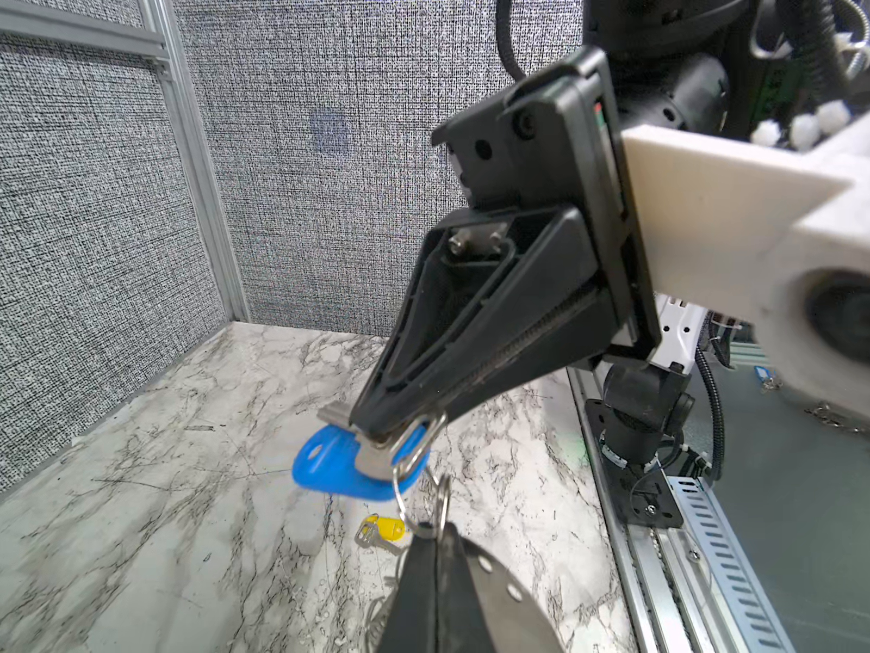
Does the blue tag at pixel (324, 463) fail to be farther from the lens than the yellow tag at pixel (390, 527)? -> yes
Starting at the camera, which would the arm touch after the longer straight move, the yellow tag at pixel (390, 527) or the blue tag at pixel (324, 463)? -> the yellow tag
